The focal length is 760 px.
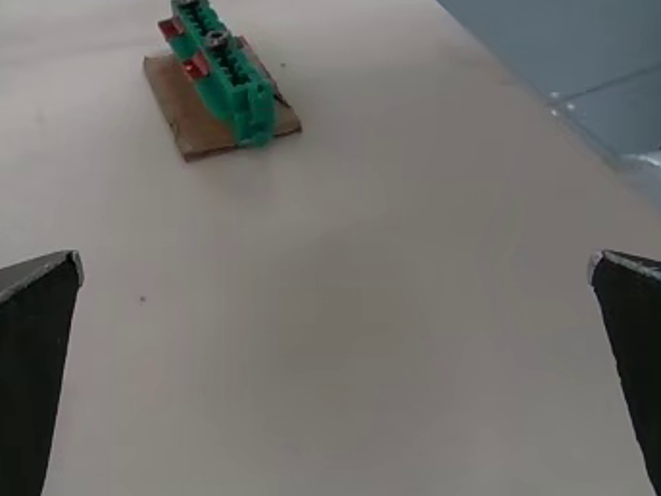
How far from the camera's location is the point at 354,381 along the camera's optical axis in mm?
129

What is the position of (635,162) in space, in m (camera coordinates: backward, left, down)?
(-0.315, -0.123, -0.035)

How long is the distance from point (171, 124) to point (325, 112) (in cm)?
3.6

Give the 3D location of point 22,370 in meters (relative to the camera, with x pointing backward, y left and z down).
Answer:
(-0.077, 0.032, 0.013)

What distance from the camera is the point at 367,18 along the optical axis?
0.682 ft

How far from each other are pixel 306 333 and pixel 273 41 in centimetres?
9.6

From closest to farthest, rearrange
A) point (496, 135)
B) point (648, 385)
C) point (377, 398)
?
point (648, 385) → point (377, 398) → point (496, 135)

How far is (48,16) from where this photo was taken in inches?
8.17

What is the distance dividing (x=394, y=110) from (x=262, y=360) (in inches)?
3.01

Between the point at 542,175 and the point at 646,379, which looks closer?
the point at 646,379

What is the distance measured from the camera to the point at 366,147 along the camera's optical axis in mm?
171

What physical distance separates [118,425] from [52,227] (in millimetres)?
51

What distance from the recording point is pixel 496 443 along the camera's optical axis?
4.81 inches

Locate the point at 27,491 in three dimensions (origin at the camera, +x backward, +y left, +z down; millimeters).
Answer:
(-79, 32, 26)

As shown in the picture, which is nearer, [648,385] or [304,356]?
[648,385]

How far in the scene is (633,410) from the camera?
96 millimetres

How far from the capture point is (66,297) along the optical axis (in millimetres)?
95

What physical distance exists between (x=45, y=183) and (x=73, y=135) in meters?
0.017

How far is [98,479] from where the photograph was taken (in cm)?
11.6

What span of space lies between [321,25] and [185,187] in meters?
0.070

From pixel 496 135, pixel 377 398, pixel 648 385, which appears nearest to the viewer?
pixel 648 385

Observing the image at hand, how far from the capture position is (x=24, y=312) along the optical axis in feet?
0.259

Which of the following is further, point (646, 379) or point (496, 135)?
point (496, 135)
